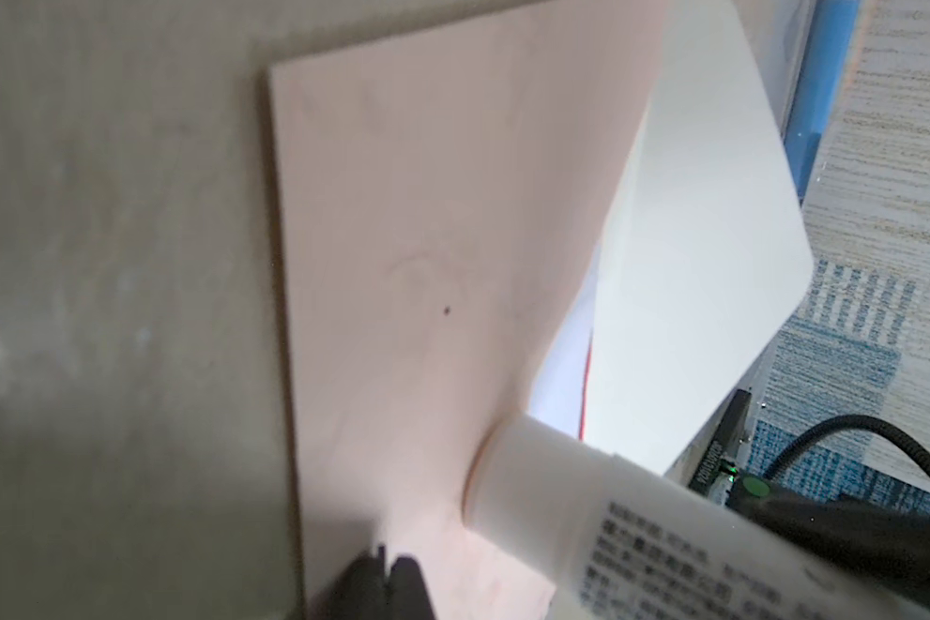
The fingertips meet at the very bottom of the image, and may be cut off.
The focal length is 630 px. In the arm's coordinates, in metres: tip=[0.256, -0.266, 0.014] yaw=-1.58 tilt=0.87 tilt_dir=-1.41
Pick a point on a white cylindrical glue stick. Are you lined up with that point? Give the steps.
White cylindrical glue stick: pixel (756, 617)
Spot straight below the gripper: (369, 588)
Offset right in the image: about 0.028 m
Offset up in the image: about 0.004 m
Image right, in the arm's axes = (cos(yaw), sin(yaw)) = (cos(-1.58), sin(-1.58)) = (-0.009, -1.000)
Image up, in the arm's axes = (-sin(yaw), cos(yaw)) = (1.000, -0.009)
Move = offset right * image right + offset up * image up = 0.028 * (-0.009, -1.000) + 0.004 * (1.000, -0.009) = (0.004, -0.028) m
Goal = tip + move = (0.256, -0.266) + (0.004, -0.028) = (0.260, -0.294) m
Length of the move = sqrt(0.004^2 + (-0.028)^2) = 0.028 m
Lined up (within 0.02 m)? 0.028 >= 0.02, so no
